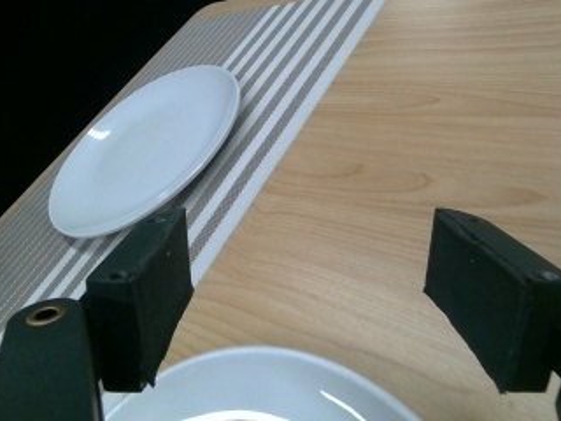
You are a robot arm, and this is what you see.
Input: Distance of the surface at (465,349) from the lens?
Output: 15 centimetres
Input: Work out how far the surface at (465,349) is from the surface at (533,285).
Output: 10 centimetres
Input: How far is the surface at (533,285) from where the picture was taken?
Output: 6 centimetres
